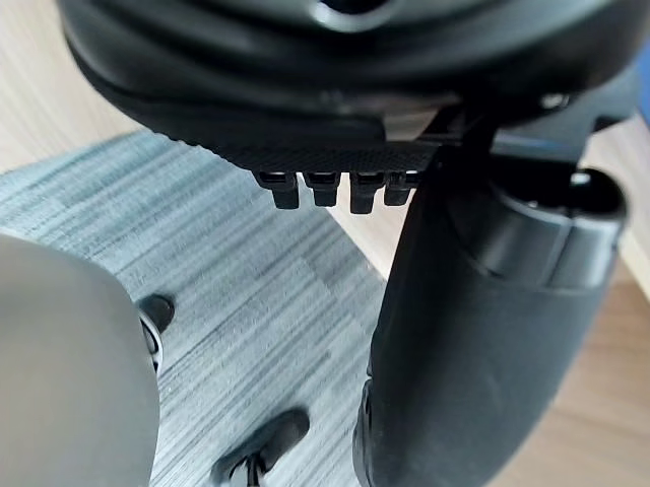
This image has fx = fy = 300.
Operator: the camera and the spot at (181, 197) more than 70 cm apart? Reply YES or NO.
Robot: NO
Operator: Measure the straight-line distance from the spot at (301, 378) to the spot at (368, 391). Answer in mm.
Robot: 570 mm
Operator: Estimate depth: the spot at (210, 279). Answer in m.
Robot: 0.566 m
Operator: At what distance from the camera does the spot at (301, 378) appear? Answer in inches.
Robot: 23.8 in
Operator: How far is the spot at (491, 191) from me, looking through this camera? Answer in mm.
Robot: 46 mm
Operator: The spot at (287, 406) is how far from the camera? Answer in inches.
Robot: 23.2 in
